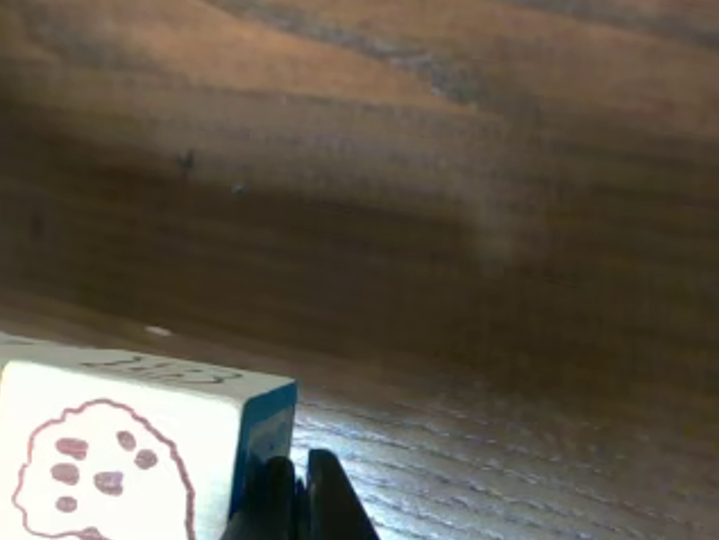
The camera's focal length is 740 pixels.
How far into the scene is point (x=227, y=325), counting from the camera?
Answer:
15 cm or so.
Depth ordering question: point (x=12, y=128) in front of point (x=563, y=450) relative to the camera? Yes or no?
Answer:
no
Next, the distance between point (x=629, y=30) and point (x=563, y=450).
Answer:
approx 7 cm
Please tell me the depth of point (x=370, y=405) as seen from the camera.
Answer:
I'd estimate 14 cm.
